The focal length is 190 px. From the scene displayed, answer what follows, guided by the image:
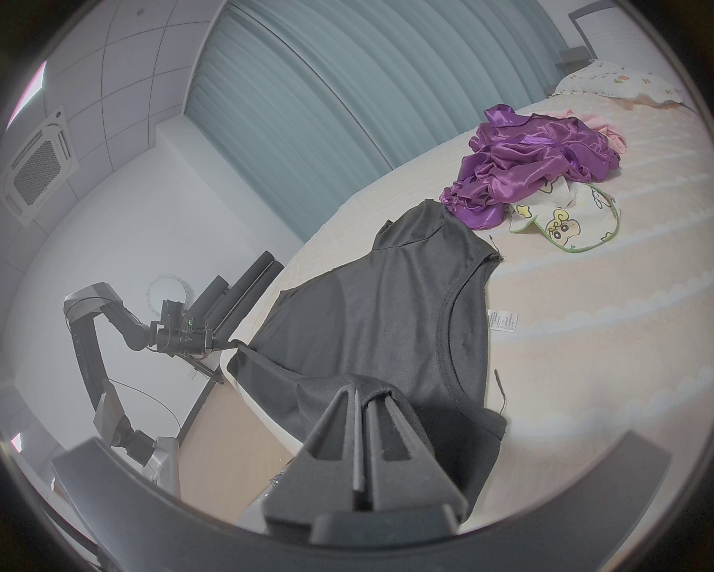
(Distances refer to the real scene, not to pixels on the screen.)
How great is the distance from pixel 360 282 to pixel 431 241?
141 millimetres

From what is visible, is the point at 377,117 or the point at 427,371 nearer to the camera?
the point at 427,371

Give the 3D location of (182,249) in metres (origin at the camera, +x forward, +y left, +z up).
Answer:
(1.699, 1.980, 0.413)

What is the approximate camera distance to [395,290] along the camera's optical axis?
10.65 inches

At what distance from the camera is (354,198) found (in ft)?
4.15

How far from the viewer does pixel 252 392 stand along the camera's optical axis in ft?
1.05

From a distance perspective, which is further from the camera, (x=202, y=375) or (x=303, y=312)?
(x=202, y=375)

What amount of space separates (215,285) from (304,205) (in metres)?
1.36

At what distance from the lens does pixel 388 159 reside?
55.02 inches

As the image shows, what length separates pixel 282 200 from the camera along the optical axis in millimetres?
2179

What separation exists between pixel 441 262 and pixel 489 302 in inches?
3.75

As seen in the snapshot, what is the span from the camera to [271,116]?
4.525 ft

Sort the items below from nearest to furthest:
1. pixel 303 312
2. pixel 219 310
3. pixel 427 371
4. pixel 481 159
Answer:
1. pixel 427 371
2. pixel 481 159
3. pixel 303 312
4. pixel 219 310

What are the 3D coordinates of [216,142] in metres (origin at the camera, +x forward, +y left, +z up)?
(1.736, 1.783, 1.816)

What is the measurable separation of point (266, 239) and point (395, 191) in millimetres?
2078

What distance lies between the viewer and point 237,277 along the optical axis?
209.0 centimetres

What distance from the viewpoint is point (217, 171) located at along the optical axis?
1.85 metres

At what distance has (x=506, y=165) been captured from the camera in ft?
0.59

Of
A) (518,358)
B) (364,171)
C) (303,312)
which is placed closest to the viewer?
(518,358)

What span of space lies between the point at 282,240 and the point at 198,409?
7.769 feet

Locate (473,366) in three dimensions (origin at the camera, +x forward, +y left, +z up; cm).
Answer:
(13.4, -9.4, -6.5)

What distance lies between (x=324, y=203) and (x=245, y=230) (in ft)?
3.44
